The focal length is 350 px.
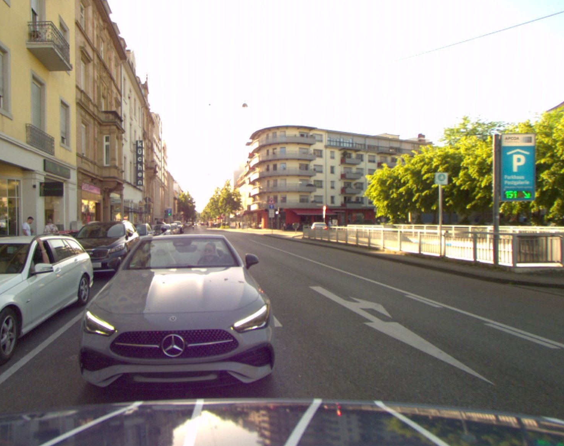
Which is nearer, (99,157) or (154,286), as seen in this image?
(154,286)

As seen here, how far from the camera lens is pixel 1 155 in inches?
389

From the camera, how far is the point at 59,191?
12.9 m

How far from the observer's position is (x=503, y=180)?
12.0m

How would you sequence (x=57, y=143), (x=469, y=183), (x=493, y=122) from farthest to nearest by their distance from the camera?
(x=493, y=122)
(x=469, y=183)
(x=57, y=143)

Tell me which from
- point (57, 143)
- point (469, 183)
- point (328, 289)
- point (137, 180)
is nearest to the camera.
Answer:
point (328, 289)

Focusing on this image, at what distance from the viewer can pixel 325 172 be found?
67.5 metres

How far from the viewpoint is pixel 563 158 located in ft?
72.5

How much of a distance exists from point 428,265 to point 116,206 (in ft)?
71.3

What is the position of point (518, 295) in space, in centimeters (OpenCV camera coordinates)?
(514, 166, 940)

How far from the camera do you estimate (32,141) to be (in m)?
12.1

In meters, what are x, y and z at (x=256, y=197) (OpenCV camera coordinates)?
(-5.97, -5.11, 72.25)

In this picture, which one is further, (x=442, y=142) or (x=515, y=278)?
(x=442, y=142)

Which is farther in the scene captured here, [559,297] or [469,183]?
[469,183]

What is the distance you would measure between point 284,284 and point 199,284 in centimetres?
552

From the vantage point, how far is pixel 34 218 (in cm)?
1229

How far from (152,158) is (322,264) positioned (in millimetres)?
42114

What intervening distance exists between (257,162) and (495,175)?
55870mm

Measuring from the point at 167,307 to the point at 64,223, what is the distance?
1618cm

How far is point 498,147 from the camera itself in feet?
39.6

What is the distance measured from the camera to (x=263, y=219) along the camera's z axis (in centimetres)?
6618

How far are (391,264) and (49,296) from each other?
12762mm

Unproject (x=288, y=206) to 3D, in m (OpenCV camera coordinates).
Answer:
(0.30, -2.78, 62.39)
